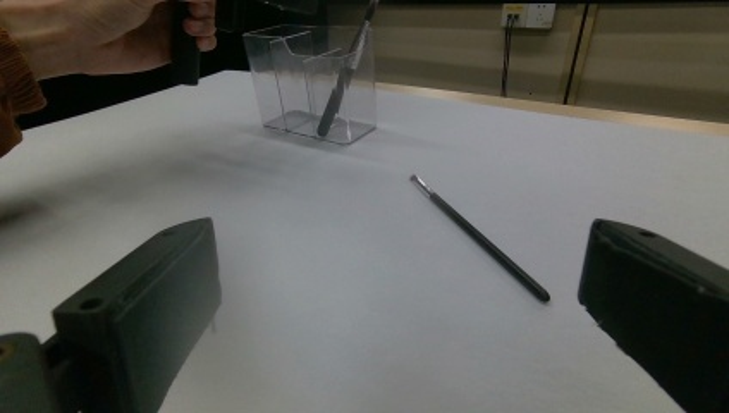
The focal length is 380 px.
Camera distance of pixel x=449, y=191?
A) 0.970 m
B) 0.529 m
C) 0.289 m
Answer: C) 0.289 m
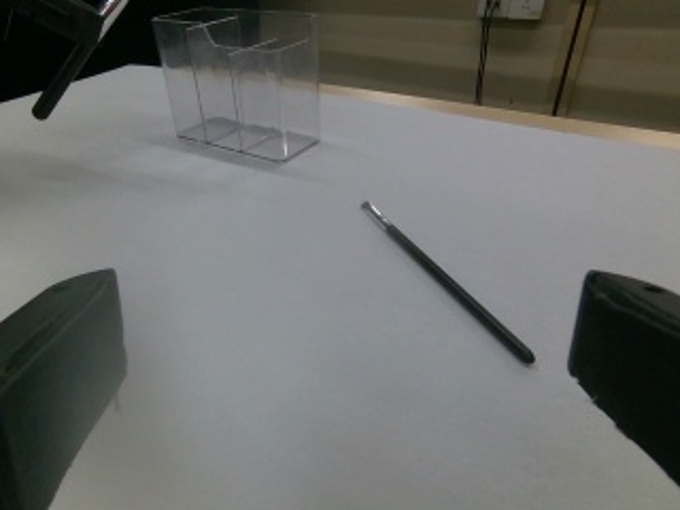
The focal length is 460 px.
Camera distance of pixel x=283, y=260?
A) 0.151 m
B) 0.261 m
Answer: B) 0.261 m
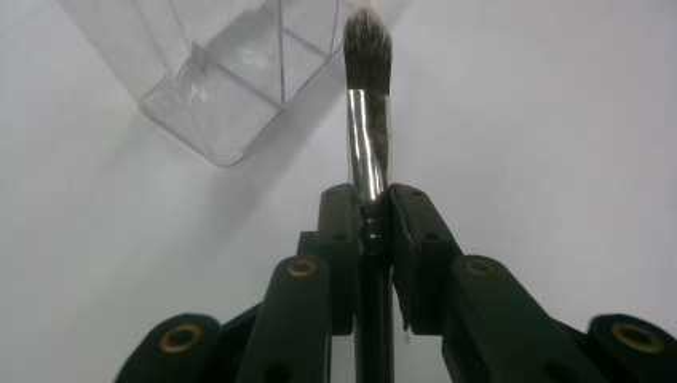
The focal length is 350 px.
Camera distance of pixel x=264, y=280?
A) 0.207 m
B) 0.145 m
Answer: B) 0.145 m
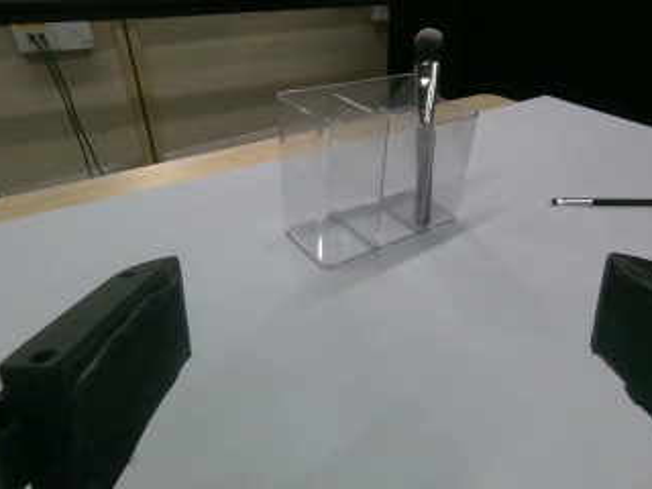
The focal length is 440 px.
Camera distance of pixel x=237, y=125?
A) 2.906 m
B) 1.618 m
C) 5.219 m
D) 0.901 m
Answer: B) 1.618 m
